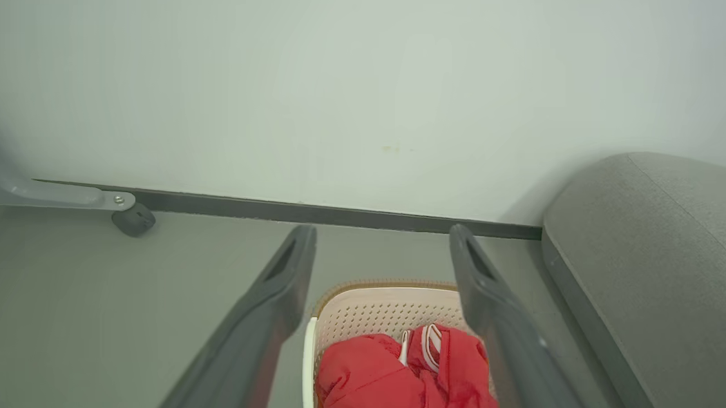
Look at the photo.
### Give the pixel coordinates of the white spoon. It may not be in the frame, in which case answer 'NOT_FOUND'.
NOT_FOUND

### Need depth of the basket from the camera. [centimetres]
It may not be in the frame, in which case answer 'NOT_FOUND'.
48.9 cm

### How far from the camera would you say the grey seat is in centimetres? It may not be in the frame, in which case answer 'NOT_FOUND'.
43.3 cm

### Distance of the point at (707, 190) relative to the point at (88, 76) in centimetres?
96.0 cm

